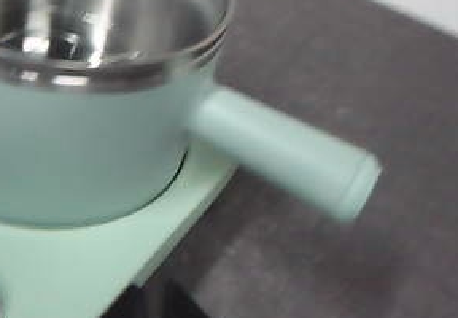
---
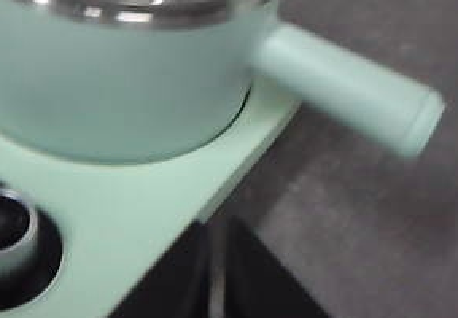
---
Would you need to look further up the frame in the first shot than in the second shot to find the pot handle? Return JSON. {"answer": "no"}
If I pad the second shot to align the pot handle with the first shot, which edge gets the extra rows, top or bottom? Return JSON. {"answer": "top"}
